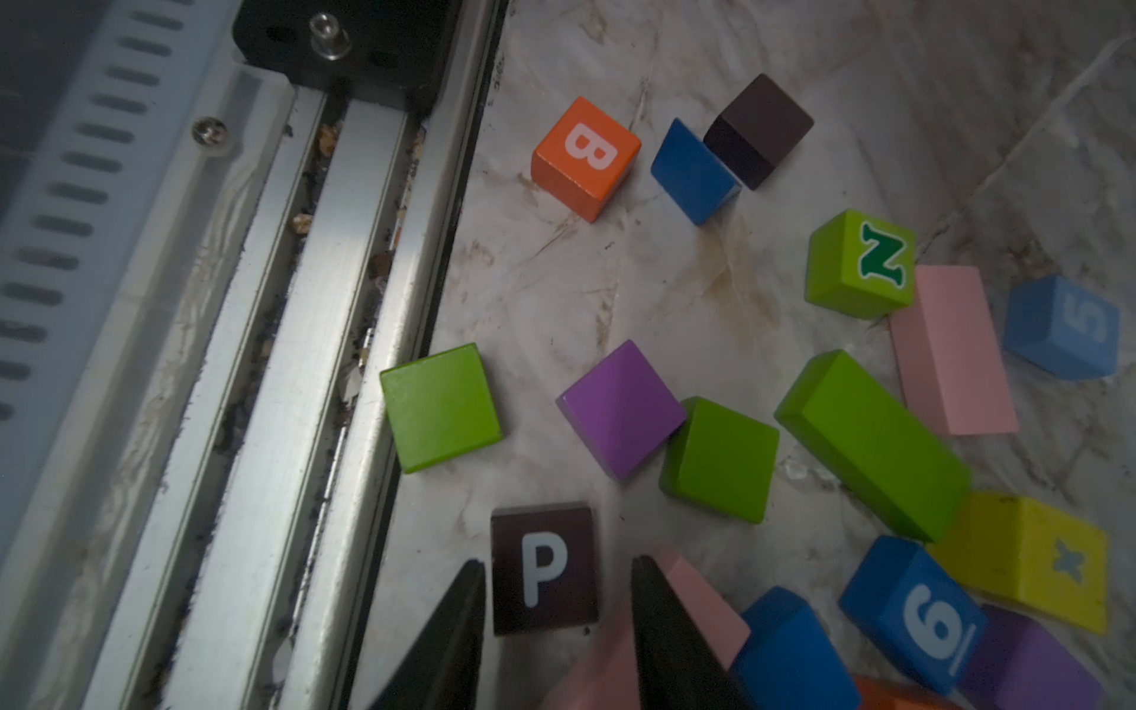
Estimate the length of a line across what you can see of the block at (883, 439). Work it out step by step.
Actual size ≈ 3.1 cm
Endpoints: (844, 482), (909, 413)
Apparent size = √((909 − 844)² + (482 − 413)²) = 95 px
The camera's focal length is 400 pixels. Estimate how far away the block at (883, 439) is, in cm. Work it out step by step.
Distance from the camera = focal length × actual size / apparent size = 400 × 3.1 / 95 = 13.1 cm
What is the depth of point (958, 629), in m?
0.124
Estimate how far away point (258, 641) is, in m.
0.113
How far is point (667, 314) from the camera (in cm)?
14.9
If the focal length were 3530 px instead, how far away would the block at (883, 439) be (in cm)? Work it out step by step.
Distance from the camera = focal length × actual size / apparent size = 3530 × 3.1 / 95 = 115.2 cm
